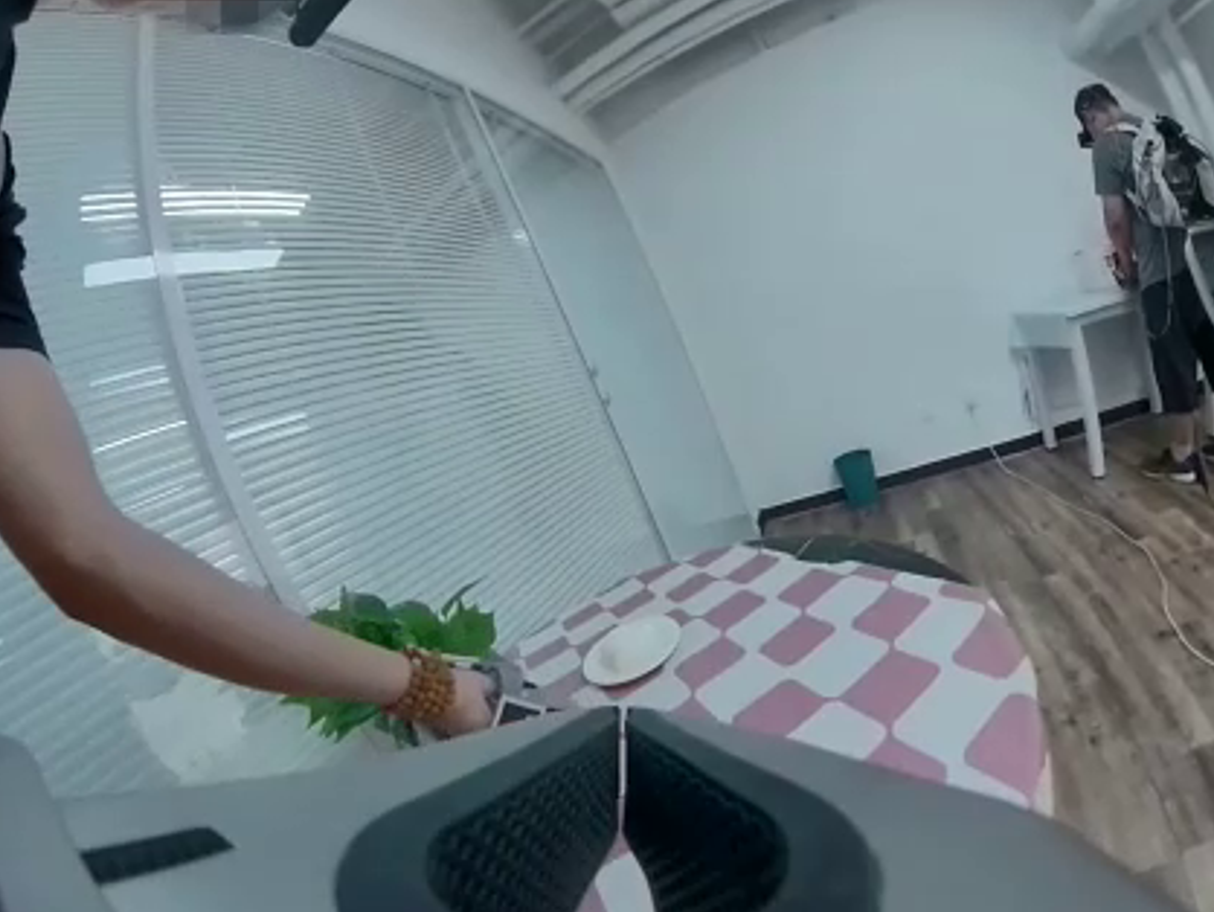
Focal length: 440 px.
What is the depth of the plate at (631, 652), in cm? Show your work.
True size ≈ 13.1 cm
Opposite edges: (585, 675), (679, 628)
Size in pixels = √((679 − 585)² + (675 − 628)²) = 105 px
Distance from the camera = focal length × true size / size in pixels = 440 × 13.1 / 105 = 54.9 cm
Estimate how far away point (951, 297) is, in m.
1.736
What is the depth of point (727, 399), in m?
2.237
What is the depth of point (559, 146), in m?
1.579
